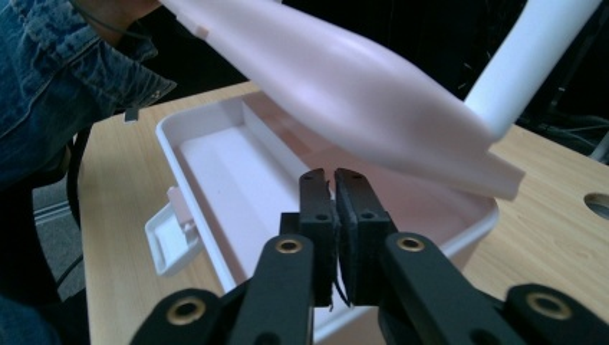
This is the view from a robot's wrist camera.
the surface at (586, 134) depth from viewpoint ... 158 cm
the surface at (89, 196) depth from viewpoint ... 38 cm
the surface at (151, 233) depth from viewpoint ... 20 cm
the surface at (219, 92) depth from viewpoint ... 59 cm
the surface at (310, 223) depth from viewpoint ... 8 cm
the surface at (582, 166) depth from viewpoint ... 41 cm
